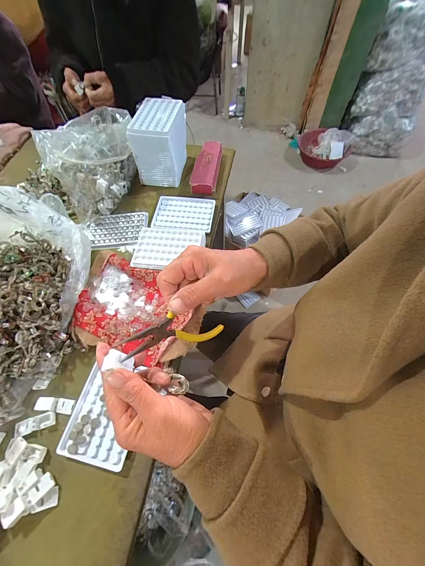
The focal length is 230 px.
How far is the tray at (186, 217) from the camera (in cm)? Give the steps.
Endpoints: (155, 210), (213, 216)
Real size ≈ 12.9 cm
Size in pixels = √((213 − 155)² + (216 − 210)²) = 58 px
Depth = focal length × real size / size in pixels = 230 × 12.9 / 58 = 51.2 cm
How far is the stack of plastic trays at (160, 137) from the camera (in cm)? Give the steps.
Endpoints: (156, 98), (157, 186)
Real size ≈ 20.6 cm
Size in pixels = √((157 − 156)² + (186 − 98)²) = 88 px
Depth = focal length × real size / size in pixels = 230 × 20.6 / 88 = 53.8 cm
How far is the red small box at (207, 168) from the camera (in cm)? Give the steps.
Endpoints: (211, 141), (200, 195)
Real size ≈ 13.6 cm
Size in pixels = √((211 − 200)² + (195 − 141)²) = 55 px
Depth = focal length × real size / size in pixels = 230 × 13.6 / 55 = 56.9 cm
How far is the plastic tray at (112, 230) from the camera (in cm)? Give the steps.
Endpoints: (85, 232), (147, 226)
Real size ≈ 13.5 cm
Size in pixels = √((147 − 85)² + (232 − 226)²) = 62 px
Depth = focal length × real size / size in pixels = 230 × 13.5 / 62 = 50.1 cm
